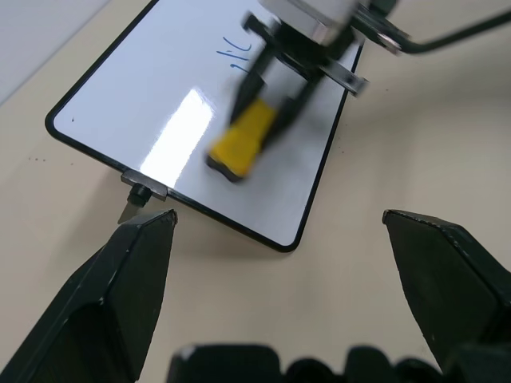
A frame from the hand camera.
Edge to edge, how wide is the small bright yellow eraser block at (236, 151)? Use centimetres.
2.4 cm
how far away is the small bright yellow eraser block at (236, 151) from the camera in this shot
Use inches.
7.8 in
